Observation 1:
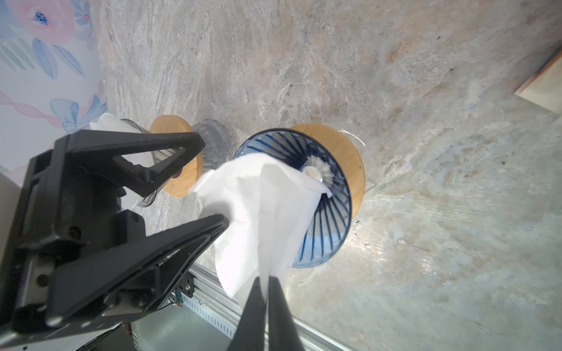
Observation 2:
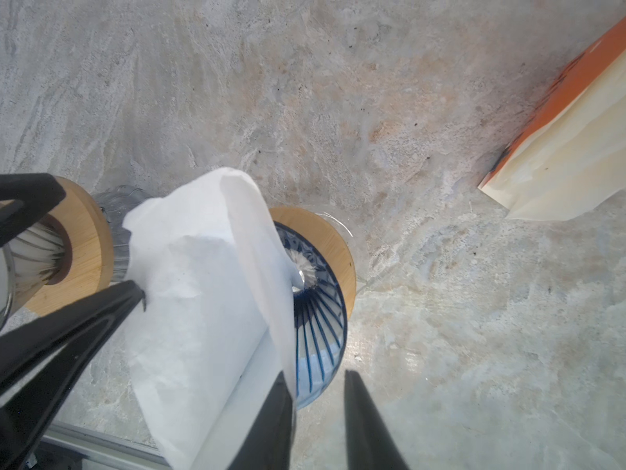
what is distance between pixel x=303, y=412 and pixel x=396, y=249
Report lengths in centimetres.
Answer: 22.1 centimetres
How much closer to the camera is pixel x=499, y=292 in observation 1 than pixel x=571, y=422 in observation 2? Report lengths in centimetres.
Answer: 4.8 centimetres
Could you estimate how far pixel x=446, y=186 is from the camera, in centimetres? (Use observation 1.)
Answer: 22.7 centimetres
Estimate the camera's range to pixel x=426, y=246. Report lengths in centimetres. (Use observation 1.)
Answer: 24.9 centimetres
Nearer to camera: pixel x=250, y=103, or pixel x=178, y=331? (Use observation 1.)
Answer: pixel x=250, y=103
